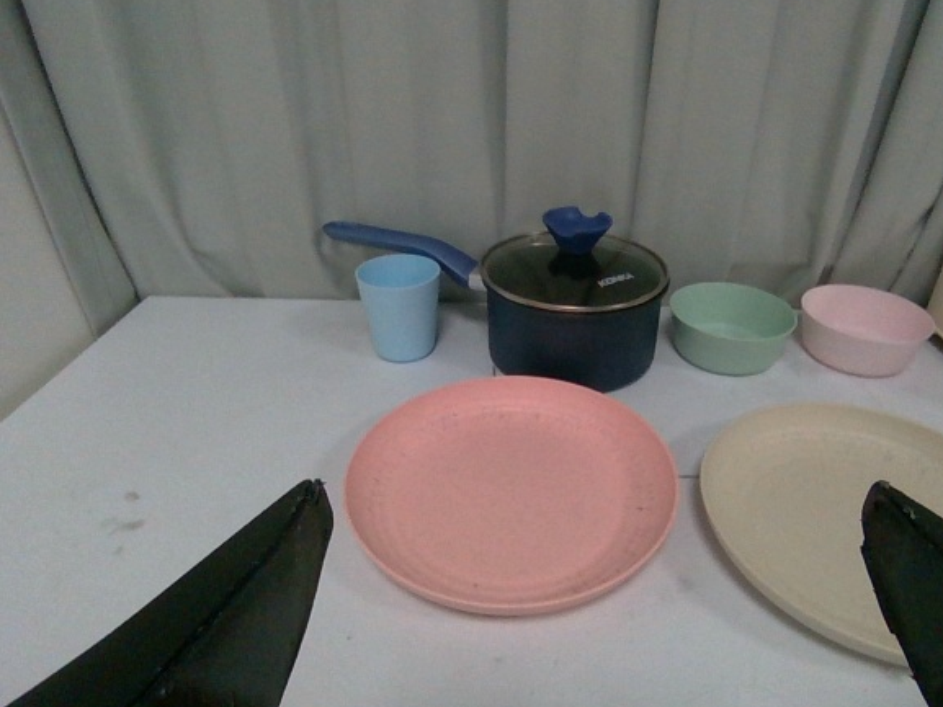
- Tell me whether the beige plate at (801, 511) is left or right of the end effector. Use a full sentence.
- The lateral correction needed for the beige plate at (801, 511) is to the right.
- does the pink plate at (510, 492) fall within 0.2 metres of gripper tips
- No.
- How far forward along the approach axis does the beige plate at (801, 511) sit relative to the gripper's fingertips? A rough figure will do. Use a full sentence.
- Along the tool axis, the beige plate at (801, 511) sits beyond the tool tip by 0.25 metres.
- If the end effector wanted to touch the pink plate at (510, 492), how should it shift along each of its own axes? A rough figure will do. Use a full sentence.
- Move the gripper 0.02 metres left, 0.25 metres down and 0.28 metres forward.
